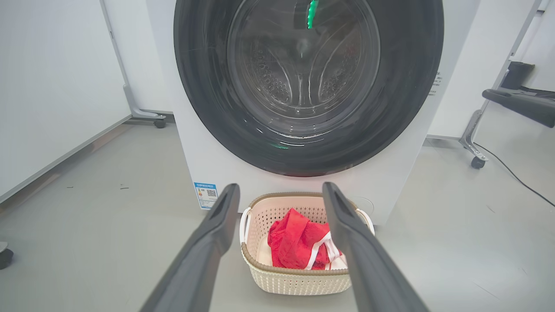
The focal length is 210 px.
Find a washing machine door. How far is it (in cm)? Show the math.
Location: (412, 87)
Edges: (184, 88), (430, 88)
Size in pixels = 430 - 184 = 246 px
Actual size ≈ 46.9 cm
Depth = focal length * actual size / size in pixels = 210 * 46.9 / 246 = 40.0 cm
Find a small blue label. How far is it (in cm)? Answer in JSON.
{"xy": [205, 195], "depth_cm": 65.0}
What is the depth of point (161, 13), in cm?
38.6
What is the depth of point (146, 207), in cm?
63.9
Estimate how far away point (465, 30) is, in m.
0.358
